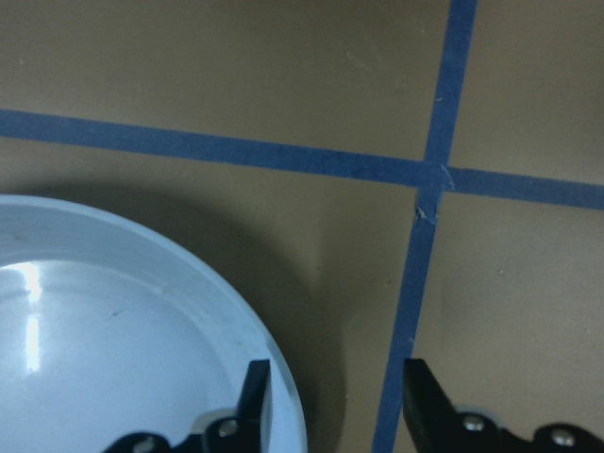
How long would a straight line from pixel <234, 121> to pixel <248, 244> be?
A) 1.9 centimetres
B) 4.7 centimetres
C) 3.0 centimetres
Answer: B
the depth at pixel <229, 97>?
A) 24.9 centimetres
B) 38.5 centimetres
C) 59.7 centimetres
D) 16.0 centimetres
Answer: D
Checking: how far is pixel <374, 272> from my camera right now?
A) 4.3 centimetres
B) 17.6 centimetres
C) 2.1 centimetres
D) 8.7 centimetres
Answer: B
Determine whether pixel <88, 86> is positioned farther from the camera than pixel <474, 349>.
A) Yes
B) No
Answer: B
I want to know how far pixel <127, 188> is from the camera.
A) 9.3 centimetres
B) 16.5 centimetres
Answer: B
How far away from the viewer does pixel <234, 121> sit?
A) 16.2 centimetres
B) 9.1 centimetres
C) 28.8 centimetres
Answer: A
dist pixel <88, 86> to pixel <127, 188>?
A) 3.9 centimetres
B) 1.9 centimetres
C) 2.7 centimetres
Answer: A
